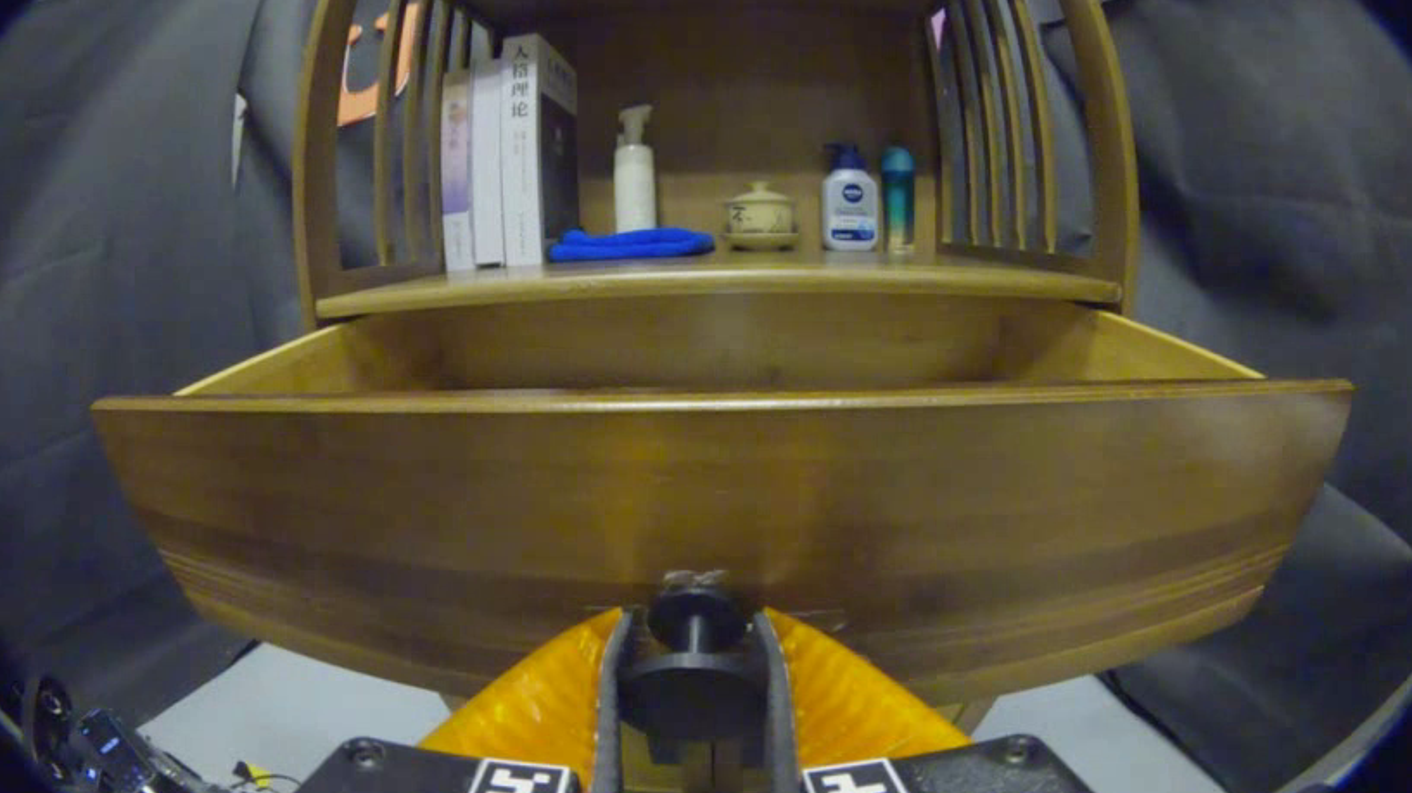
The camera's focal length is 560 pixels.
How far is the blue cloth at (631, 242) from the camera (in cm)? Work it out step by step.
Real size ≈ 15.2 cm
Edges: (549, 247), (713, 239)
Apparent size = √((713 − 549)² + (247 − 239)²) = 164 px
Depth = focal length × real size ÷ apparent size = 560 × 15.2 ÷ 164 = 51.9 cm
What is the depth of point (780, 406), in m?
0.128
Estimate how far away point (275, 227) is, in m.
0.831
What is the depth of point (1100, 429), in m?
0.126
